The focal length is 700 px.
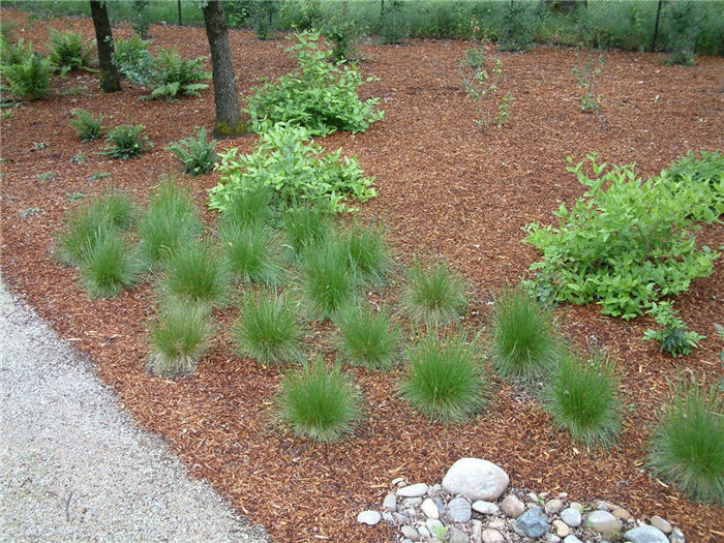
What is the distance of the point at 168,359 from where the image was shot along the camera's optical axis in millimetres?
3943

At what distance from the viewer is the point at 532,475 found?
3137 mm

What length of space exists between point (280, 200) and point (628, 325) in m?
2.72

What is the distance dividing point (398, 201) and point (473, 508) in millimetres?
3114

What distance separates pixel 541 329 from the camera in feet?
12.3

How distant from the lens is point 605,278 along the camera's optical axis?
13.4ft

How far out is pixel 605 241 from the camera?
13.6 ft

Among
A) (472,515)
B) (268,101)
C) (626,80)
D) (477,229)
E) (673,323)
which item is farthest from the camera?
(626,80)

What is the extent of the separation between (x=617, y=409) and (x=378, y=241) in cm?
187

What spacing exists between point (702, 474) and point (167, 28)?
1333 centimetres

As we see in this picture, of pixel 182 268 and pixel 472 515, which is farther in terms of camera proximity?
pixel 182 268

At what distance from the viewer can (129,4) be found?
15.5 meters

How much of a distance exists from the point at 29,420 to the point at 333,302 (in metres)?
1.77

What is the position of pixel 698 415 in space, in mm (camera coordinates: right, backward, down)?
(1414, -2947, 604)

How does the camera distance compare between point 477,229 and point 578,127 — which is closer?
point 477,229

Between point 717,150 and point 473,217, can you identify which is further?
point 717,150

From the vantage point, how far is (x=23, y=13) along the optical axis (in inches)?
612

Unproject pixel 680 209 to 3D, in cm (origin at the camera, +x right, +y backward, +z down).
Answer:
(179, -395, -35)

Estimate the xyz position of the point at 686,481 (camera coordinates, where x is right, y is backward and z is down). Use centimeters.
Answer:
(137, -296, 89)

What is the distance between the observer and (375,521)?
291 cm

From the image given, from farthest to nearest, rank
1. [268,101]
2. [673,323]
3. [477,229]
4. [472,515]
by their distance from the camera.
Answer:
[268,101] > [477,229] > [673,323] > [472,515]

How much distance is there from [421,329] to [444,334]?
6.0 inches

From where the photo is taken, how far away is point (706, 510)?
9.43 feet
